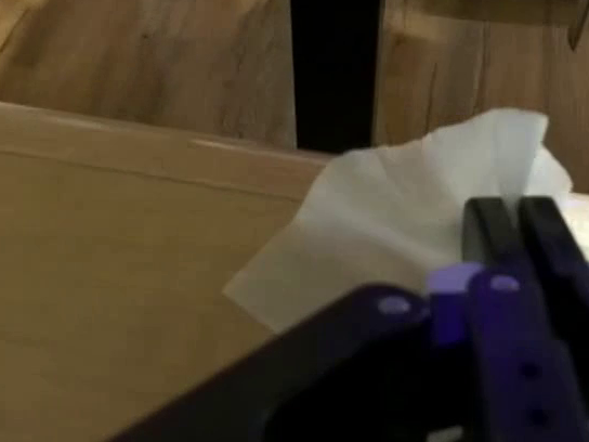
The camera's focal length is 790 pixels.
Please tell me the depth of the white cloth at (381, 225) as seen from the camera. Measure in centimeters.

The depth is 17.7 cm.

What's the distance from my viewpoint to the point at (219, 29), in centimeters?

Depth: 136.7 cm.

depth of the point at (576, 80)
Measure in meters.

Looks like 1.281 m.

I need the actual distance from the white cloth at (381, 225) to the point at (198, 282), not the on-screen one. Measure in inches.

Looks like 1.7 in.

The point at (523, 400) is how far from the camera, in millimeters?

It's 92 mm away.

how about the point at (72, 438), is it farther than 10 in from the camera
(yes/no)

No.

